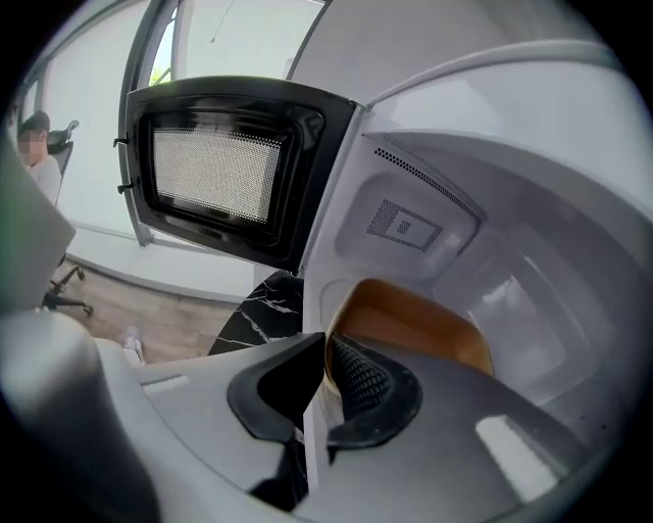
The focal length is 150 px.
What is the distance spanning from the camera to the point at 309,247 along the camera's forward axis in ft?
0.706

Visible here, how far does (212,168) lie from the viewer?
0.513ft

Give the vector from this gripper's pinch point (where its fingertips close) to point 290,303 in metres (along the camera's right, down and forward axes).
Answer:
(-0.051, 0.017, 0.117)

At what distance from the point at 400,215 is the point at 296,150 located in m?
0.163

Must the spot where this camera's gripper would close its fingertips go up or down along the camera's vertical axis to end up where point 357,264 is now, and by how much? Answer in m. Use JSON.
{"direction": "up", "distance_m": 0.042}

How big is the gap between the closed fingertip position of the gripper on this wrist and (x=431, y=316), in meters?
0.122

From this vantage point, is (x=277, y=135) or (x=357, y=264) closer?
(x=277, y=135)

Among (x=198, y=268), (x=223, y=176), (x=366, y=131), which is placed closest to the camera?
(x=366, y=131)

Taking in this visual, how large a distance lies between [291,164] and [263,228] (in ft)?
0.319

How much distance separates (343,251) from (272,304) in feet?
0.421

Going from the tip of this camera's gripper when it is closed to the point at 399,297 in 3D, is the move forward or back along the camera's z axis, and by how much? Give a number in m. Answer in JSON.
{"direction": "forward", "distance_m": 0.038}

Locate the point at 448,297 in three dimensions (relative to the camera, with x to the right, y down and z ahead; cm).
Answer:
(24.1, 8.1, 25.9)

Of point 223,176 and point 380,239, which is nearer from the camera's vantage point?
point 223,176

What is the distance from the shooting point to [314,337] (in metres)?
0.099

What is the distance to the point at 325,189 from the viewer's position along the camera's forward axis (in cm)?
16.4

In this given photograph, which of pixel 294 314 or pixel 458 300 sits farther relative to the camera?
pixel 458 300

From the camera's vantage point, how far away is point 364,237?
0.229 meters

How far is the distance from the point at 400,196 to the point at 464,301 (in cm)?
23.8

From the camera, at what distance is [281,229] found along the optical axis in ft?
0.655

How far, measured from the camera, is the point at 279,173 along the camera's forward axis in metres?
0.163

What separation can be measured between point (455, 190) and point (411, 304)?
15.8 cm

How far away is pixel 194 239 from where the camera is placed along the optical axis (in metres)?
0.208

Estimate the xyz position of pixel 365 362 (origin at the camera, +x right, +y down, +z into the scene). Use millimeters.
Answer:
(20, 57, 74)

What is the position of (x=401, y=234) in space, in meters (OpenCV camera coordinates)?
(0.118, -0.037, 0.235)

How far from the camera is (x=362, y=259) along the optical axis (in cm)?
24.5

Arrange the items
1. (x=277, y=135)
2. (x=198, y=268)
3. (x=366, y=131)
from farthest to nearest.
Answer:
(x=198, y=268), (x=277, y=135), (x=366, y=131)

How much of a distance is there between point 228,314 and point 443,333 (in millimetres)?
1000
